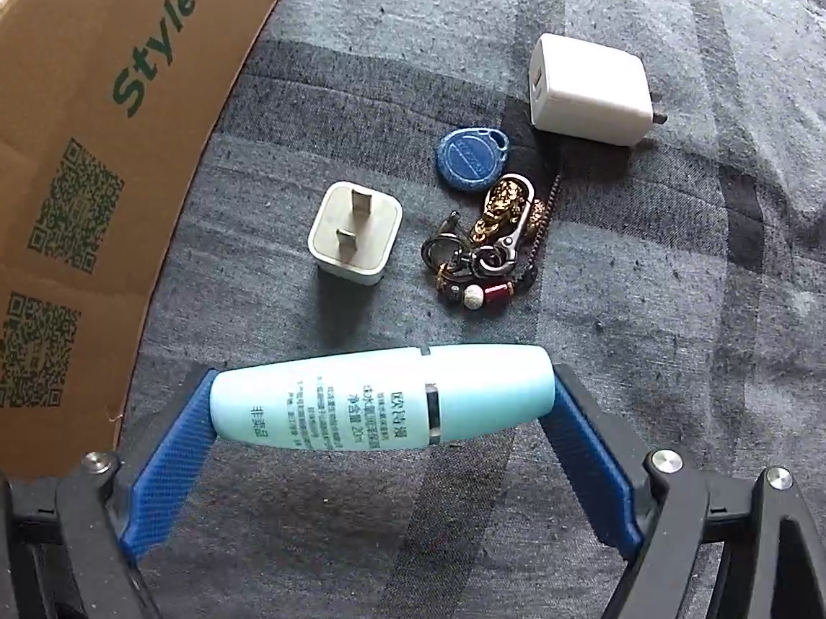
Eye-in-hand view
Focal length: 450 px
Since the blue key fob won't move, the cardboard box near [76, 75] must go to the right in the image to meet it.
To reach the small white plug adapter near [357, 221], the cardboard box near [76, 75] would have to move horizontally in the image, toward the right.
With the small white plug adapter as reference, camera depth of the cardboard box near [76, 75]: closer.
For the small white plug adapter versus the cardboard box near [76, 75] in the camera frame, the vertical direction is down.
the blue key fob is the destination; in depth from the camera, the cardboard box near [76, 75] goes farther
